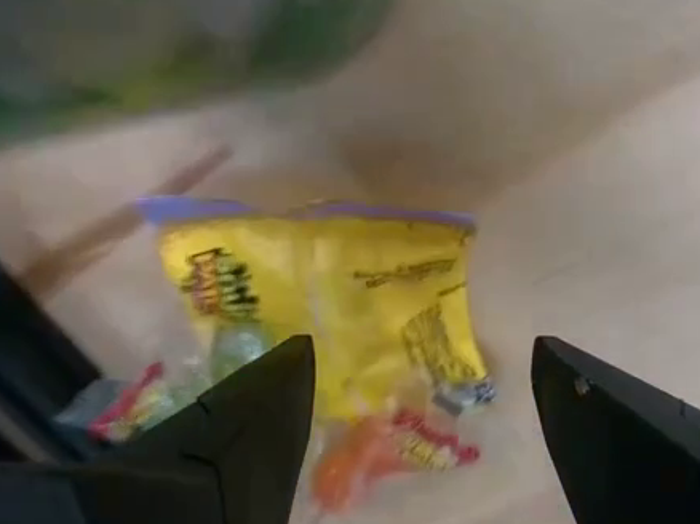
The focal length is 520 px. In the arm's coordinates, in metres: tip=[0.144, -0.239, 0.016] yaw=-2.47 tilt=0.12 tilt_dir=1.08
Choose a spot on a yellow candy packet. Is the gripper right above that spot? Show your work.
Yellow candy packet: pixel (323, 307)
Where the gripper would land: (432, 312)
Gap right in the picture ≈ -0.027 m
Gap up in the picture ≈ 0.002 m
Picture right, in the arm's axes = (cos(yaw), sin(yaw)) = (cos(-2.47), sin(-2.47)) = (-0.783, -0.622)
Picture up, in the arm's axes = (-sin(yaw), cos(yaw)) = (0.622, -0.783)
Move = gap right × picture right + gap up × picture up = -0.027 × (-0.783, -0.622) + 0.002 × (0.622, -0.783) = (0.022, 0.015) m
Target = tip + move = (0.144, -0.239) + (0.022, 0.015) = (0.166, -0.224) m
Distance to move = √(0.022² + 0.015²) = 0.027 m
Lined up (within 0.02 m)? 0.027 ≥ 0.02, so no
